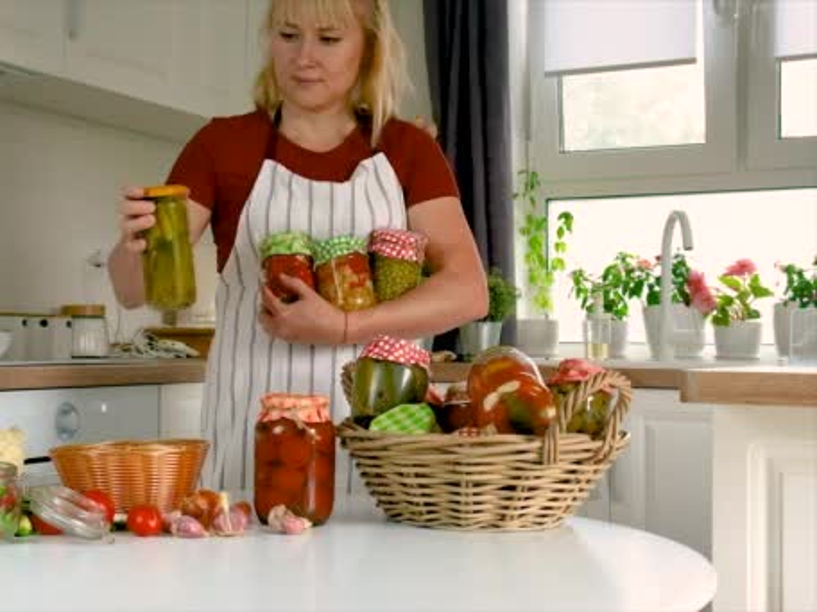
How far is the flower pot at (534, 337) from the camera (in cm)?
394.5
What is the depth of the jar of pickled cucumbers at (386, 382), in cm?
128.7
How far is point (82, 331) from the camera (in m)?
3.016
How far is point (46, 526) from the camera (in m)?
1.178
